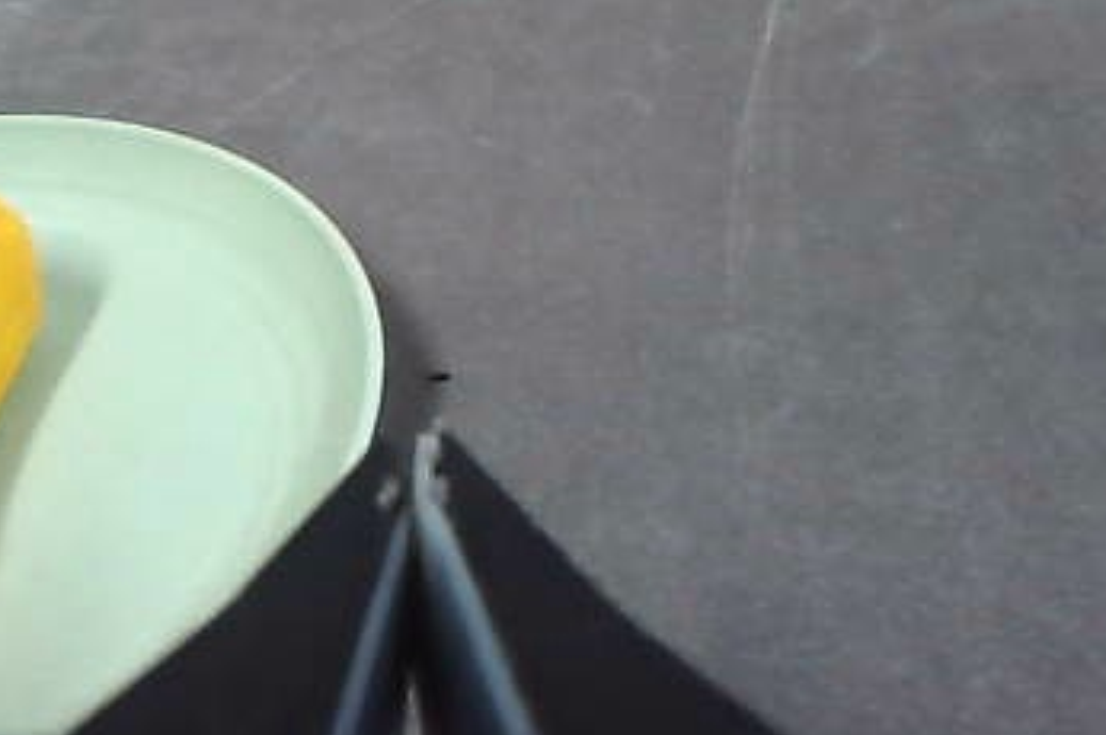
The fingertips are 115 millimeters off the work surface.
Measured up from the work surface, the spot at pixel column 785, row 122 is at 0 millimeters.
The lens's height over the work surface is 214 millimeters.
